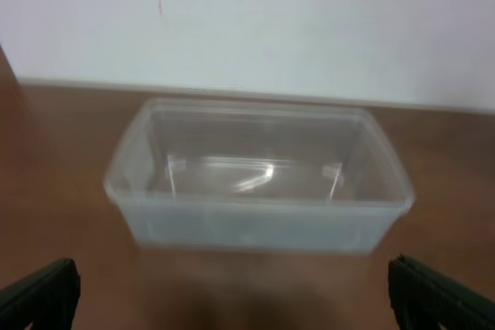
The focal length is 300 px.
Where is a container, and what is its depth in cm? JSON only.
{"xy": [237, 174], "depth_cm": 46.1}
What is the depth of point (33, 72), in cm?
64.7
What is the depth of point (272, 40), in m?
0.581
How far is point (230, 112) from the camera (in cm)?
43.0
